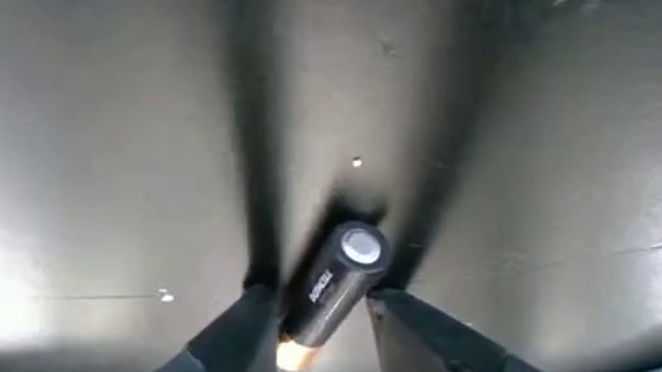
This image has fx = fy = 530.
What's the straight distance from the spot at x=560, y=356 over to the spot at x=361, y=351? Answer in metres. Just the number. 0.046
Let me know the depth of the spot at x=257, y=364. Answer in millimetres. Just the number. 69
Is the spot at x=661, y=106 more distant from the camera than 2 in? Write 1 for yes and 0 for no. 1
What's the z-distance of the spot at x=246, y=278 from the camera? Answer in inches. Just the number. 4.1
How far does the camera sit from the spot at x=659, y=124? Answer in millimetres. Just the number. 69
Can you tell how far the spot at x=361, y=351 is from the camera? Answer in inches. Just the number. 5.1
